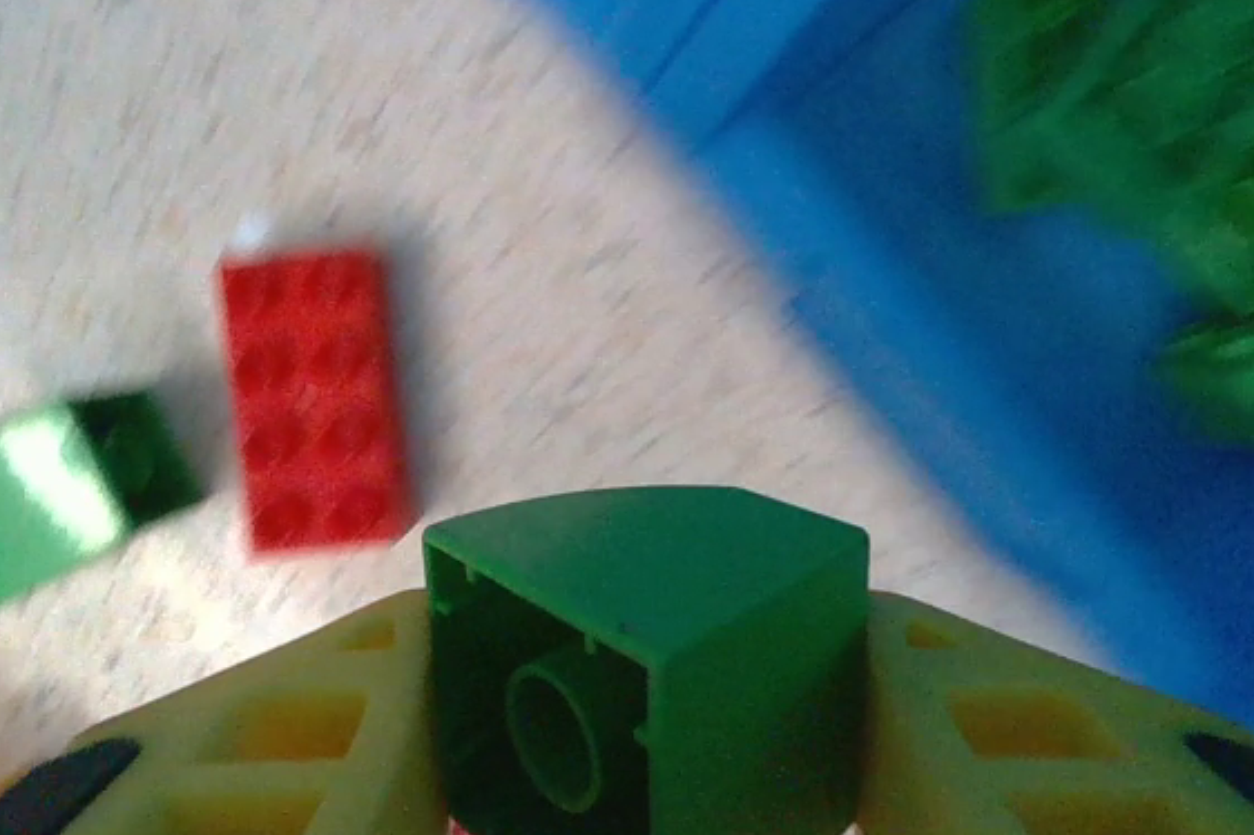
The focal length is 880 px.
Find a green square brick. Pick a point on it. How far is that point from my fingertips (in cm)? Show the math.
Where the fingertips would meet: pixel (654, 643), depth ~ 9.3 cm
Green square brick: pixel (45, 494), depth ~ 16.9 cm
Forward = object depth - fingertip depth = 16.9 - 9.3 = 7.6 cm
Right of the fingertips ~ -11.8 cm
Down from the fingertips ~ 0.0 cm
Straight-line distance = sqrt(forward**2 + right**2 + down**2) = sqrt(7.6**2 + (-11.8)**2 + 0.0**2) = 14.0 cm
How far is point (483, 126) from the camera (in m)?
0.201
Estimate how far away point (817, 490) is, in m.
0.203
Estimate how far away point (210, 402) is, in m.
0.200
